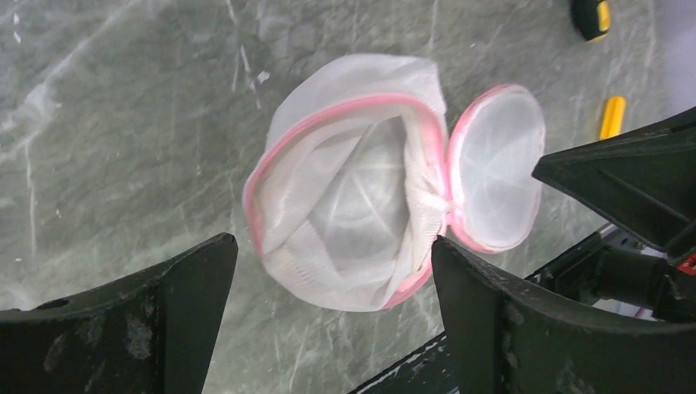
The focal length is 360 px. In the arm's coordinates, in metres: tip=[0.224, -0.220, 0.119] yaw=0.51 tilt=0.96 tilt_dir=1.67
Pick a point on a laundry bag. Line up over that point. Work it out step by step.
Laundry bag: at (361, 186)
Where the gripper would land: (292, 228)
Offset right in the image ≈ 0.079 m
Offset up in the image ≈ 0.022 m
Image right, in the arm's axes = (cos(yaw), sin(yaw)) = (cos(0.51), sin(0.51)) = (0.873, 0.488)
Image up, in the arm's axes = (-sin(yaw), cos(yaw)) = (-0.488, 0.873)
Move = offset right * image right + offset up * image up = 0.079 * (0.873, 0.488) + 0.022 * (-0.488, 0.873) = (0.058, 0.058) m
New position = tip + move = (0.224, -0.220) + (0.058, 0.058) = (0.282, -0.162) m
Distance to move = sqrt(0.058^2 + 0.058^2) = 0.082 m
Lined up already (within 0.02 m)? 0.082 >= 0.02, so no
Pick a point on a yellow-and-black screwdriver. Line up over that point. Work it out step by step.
Yellow-and-black screwdriver: at (590, 16)
Where the gripper would land: (292, 228)
Offset right in the image ≈ 0.345 m
Offset up in the image ≈ 0.207 m
Image right, in the arm's axes = (cos(yaw), sin(yaw)) = (cos(0.51), sin(0.51)) = (0.873, 0.488)
Image up, in the arm's axes = (-sin(yaw), cos(yaw)) = (-0.488, 0.873)
Move = offset right * image right + offset up * image up = 0.345 * (0.873, 0.488) + 0.207 * (-0.488, 0.873) = (0.200, 0.349) m
New position = tip + move = (0.224, -0.220) + (0.200, 0.349) = (0.424, 0.129) m
Distance to move = sqrt(0.200^2 + 0.349^2) = 0.402 m
Lined up already (within 0.02 m)? 0.402 >= 0.02, so no
